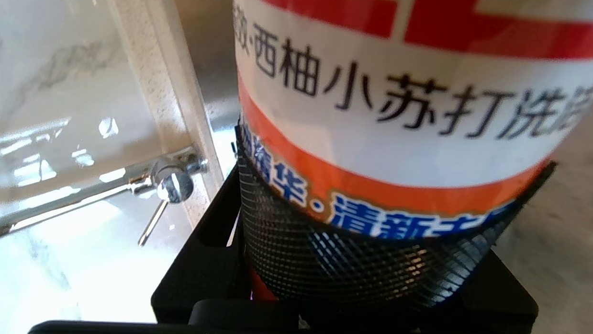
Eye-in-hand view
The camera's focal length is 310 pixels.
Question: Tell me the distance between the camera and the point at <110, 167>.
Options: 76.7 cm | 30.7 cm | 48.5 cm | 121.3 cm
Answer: 48.5 cm

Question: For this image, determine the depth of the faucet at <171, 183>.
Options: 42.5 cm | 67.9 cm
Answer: 42.5 cm

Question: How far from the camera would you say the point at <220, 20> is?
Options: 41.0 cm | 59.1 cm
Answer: 41.0 cm

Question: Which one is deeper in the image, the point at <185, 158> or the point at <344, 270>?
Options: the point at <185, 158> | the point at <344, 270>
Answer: the point at <185, 158>

